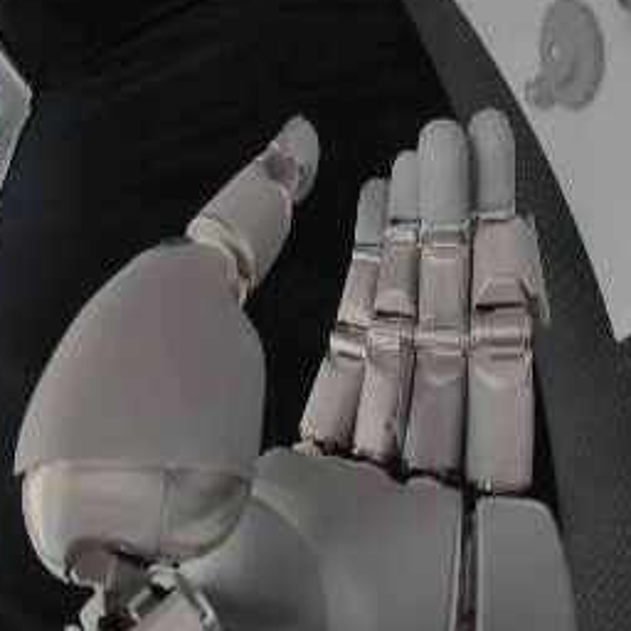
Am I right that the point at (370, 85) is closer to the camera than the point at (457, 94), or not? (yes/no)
no

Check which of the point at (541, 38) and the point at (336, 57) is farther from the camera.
point at (336, 57)

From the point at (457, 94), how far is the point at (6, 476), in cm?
116.9

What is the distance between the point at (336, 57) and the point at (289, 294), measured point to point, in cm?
41.4

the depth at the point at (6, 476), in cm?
64.6

